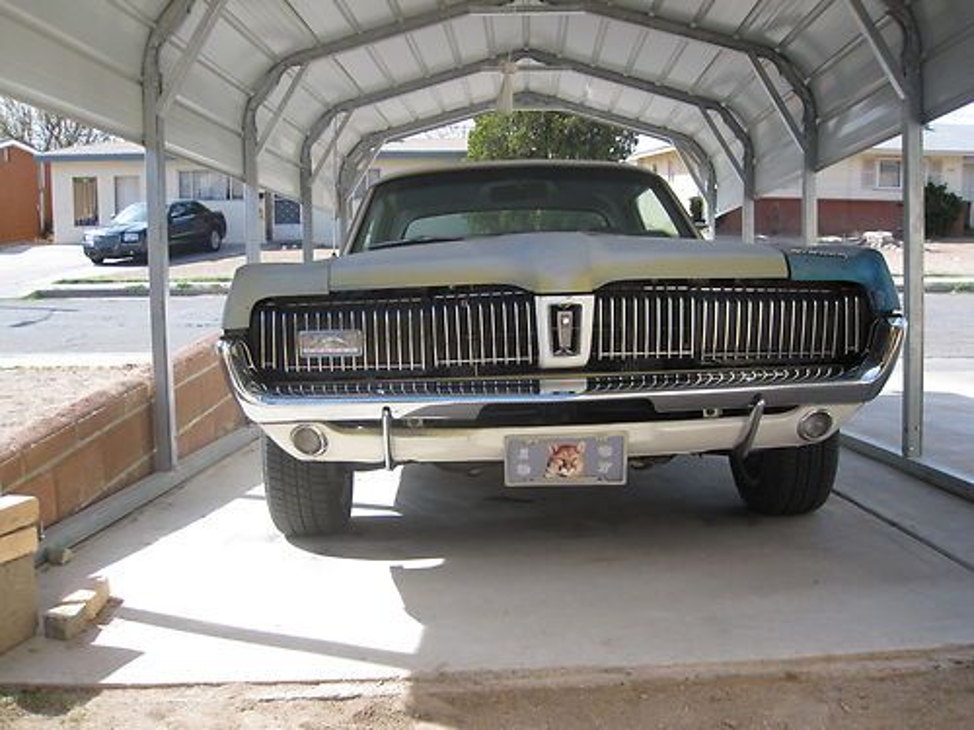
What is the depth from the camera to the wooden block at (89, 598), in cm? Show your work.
Opposite edges: (67, 605), (104, 576)
Physical size across the view ≈ 19.3 cm
Size in pixels = √((104 − 67)² + (605 − 576)²) = 47 px
Focal length ≈ 1050 px
Depth = focal length × physical size / size in pixels = 1050 × 19.3 / 47 = 431.2 cm
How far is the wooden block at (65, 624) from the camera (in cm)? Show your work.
Opposite edges: (42, 622), (88, 622)
Physical size across the view ≈ 17.4 cm
Size in pixels = 88 − 42 = 46 px
Depth = focal length × physical size / size in pixels = 1050 × 17.4 / 46 = 397.2 cm
